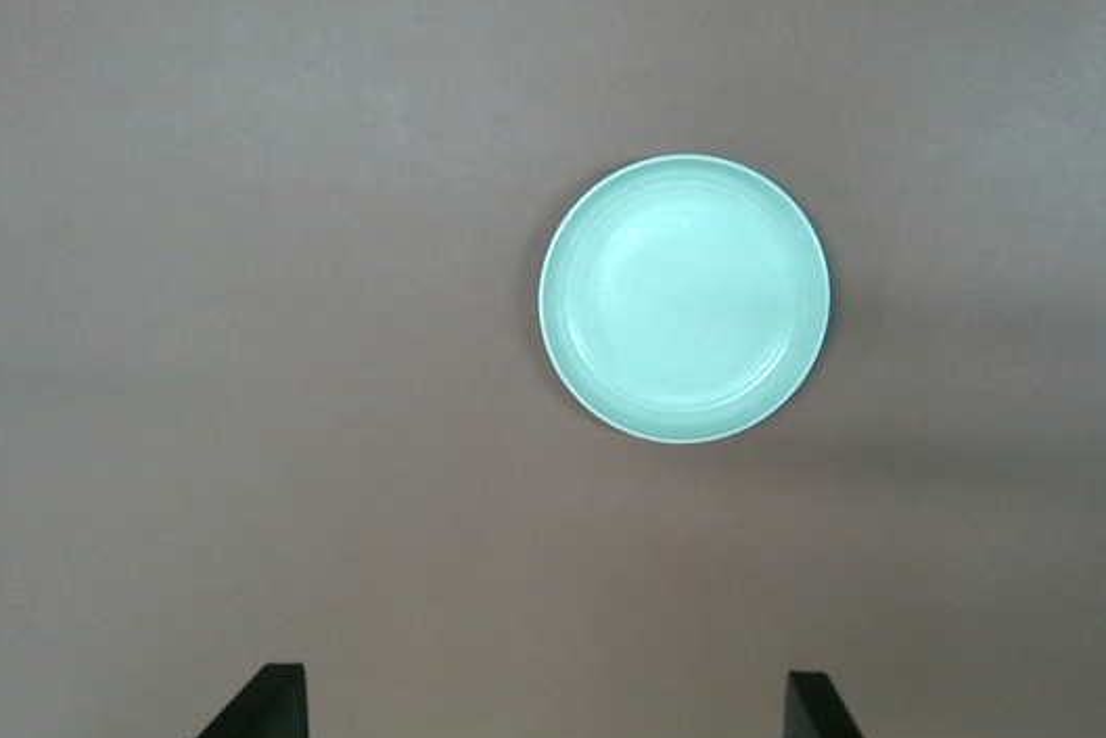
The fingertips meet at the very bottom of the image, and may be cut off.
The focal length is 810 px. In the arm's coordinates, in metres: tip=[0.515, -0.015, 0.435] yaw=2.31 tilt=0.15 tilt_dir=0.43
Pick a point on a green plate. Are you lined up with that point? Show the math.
Green plate: pixel (684, 291)
Where the gripper would land: (613, 350)
Error right in the picture ≈ 0.052 m
Error up in the picture ≈ 0.042 m
Picture right, in the arm's axes = (cos(yaw), sin(yaw)) = (cos(2.31), sin(2.31)) = (-0.674, 0.739)
Picture up, in the arm's axes = (-sin(yaw), cos(yaw)) = (-0.739, -0.674)
Move = error right × picture right + error up × picture up = 0.052 × (-0.674, 0.739) + 0.042 × (-0.739, -0.674) = (-0.066, 0.010) m
Goal = tip + move = (0.515, -0.015) + (-0.066, 0.010) = (0.449, -0.005) m
Length of the move = √((-0.066)² + 0.010²) = 0.067 m
Lined up (within 0.02 m)? 0.067 ≥ 0.02, so no
